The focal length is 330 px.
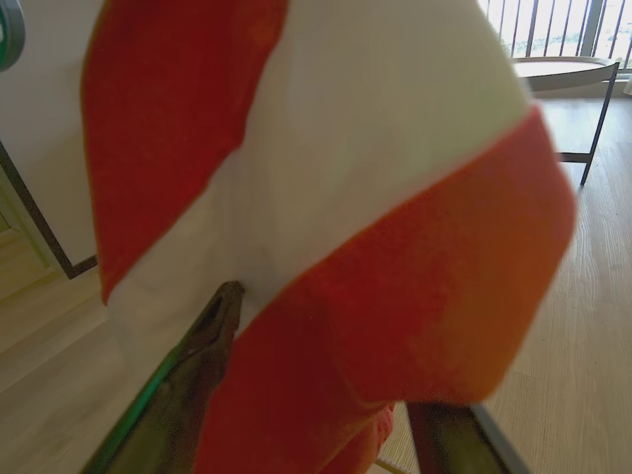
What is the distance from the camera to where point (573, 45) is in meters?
2.670

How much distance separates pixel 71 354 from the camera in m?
0.858

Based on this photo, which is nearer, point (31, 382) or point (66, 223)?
point (31, 382)

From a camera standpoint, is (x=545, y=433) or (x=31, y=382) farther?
(x=31, y=382)

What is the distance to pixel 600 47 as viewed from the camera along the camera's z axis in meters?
2.593

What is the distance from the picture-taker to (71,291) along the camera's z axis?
1126mm

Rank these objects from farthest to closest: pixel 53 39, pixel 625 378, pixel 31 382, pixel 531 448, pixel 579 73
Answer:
1. pixel 53 39
2. pixel 579 73
3. pixel 31 382
4. pixel 625 378
5. pixel 531 448

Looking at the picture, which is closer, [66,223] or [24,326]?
[24,326]

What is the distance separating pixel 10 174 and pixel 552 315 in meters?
1.735

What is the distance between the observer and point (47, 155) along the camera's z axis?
1163 millimetres

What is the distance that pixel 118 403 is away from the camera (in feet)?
2.298

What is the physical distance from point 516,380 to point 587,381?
0.416 ft

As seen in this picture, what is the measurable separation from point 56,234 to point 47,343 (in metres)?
0.513

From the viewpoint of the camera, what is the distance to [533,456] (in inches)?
20.71

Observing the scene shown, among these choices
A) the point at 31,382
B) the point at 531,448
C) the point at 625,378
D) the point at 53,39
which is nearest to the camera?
the point at 531,448

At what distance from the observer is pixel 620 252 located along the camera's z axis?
0.933 m

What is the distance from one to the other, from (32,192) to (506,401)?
1589 millimetres

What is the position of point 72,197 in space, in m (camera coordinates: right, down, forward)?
(-0.980, -0.158, 1.252)

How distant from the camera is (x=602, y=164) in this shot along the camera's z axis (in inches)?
56.97

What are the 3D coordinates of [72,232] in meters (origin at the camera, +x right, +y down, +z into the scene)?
(-0.988, -0.017, 1.263)

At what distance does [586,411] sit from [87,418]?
3.217 ft

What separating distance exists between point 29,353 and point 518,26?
3.812 metres

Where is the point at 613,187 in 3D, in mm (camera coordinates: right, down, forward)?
(1141, -191, 1256)
